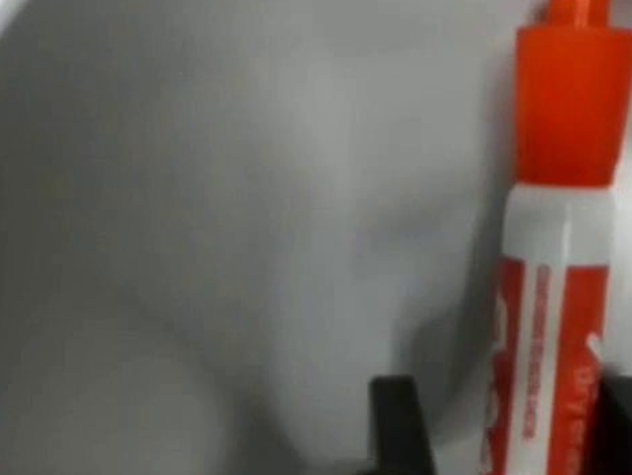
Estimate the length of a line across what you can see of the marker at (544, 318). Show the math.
Actual span: about 1.6 cm
Edge pixels: (496, 313), (602, 324)
Span in the image = sqrt((602 - 496)^2 + (324 - 313)^2) = 107 px
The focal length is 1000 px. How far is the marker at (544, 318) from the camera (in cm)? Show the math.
Depth = focal length * actual span / span in the image = 1000 * 1.6 / 107 = 15.0 cm
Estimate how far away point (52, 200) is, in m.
0.125
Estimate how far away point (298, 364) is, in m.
0.175
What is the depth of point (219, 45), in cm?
13.0
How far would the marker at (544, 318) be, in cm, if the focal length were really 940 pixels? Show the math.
Depth = focal length * actual span / span in the image = 940 * 1.6 / 107 = 14.1 cm
